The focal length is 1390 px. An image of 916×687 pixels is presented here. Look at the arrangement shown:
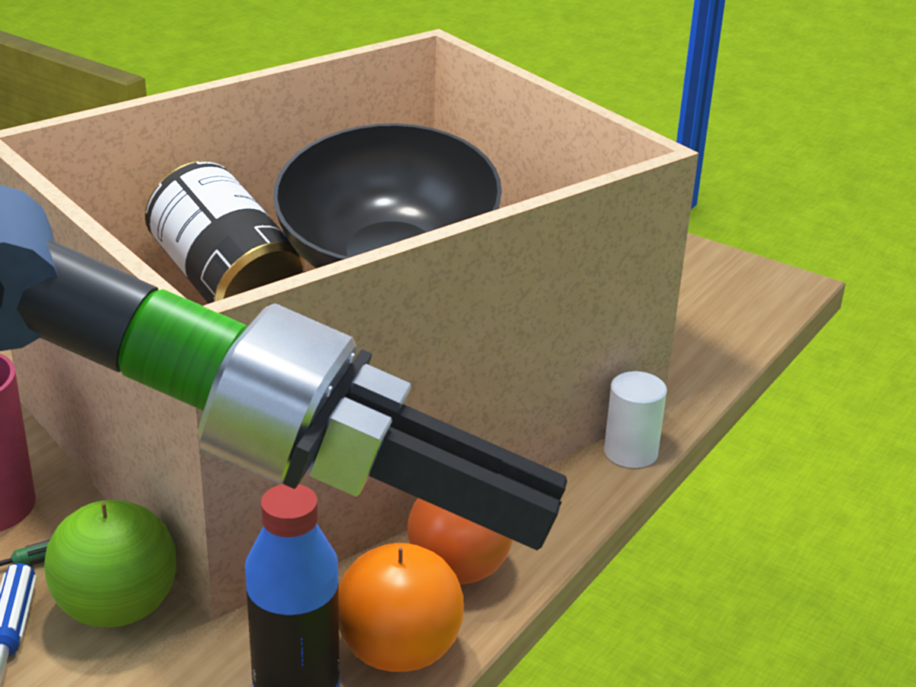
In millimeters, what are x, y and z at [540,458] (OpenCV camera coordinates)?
(60, 84, 1019)

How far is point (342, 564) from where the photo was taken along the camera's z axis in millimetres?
928

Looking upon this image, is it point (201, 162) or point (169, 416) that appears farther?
point (201, 162)

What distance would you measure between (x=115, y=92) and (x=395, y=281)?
143.0 centimetres

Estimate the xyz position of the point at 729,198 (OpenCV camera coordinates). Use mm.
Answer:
(610, -327, 3132)

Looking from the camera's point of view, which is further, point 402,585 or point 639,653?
point 639,653

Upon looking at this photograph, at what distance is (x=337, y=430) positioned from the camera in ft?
1.916

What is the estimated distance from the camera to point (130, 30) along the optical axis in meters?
3.910

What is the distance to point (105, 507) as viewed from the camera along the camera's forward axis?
0.842 m

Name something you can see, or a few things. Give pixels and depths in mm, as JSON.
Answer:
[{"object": "bowl", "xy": [380, 189], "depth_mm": 1058}, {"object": "cylinder", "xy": [634, 419], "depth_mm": 1004}]

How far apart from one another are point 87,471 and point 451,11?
10.943 ft

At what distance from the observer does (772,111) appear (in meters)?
3.573

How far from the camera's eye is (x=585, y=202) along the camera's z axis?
0.924 m

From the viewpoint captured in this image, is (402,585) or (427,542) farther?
(427,542)

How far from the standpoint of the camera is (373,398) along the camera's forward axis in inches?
24.17

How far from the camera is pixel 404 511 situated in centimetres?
94.8

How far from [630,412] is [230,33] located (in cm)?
315.6

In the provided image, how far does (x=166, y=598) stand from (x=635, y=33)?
3390 millimetres
